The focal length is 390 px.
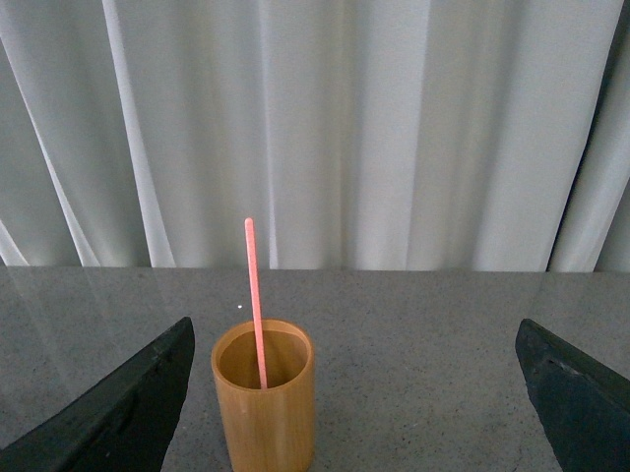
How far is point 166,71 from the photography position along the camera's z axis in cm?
49.5

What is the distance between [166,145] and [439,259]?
1.482 ft

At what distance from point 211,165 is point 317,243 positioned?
20.3cm

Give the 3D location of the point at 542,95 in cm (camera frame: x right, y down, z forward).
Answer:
(29.6, -18.9, 50.5)

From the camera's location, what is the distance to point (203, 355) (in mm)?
486

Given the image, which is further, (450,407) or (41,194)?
(41,194)

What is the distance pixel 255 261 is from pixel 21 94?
1.528 feet

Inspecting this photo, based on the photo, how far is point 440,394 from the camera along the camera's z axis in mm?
427

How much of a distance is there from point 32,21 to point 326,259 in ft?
1.633

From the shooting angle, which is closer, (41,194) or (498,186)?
(498,186)

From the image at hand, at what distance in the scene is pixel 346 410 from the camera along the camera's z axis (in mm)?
413

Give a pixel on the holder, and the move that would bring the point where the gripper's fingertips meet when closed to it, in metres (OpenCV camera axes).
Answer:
(264,418), offset (-0.046, 0.111, 0.192)

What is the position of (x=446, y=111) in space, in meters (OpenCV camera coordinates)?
(0.172, -0.170, 0.512)

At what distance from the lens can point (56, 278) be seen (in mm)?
636

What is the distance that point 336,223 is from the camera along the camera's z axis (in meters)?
0.631

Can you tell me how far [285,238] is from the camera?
0.622 metres

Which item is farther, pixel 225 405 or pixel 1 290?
pixel 1 290

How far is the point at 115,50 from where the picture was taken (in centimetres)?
46.3

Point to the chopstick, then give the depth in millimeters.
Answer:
[254, 296], 334 millimeters
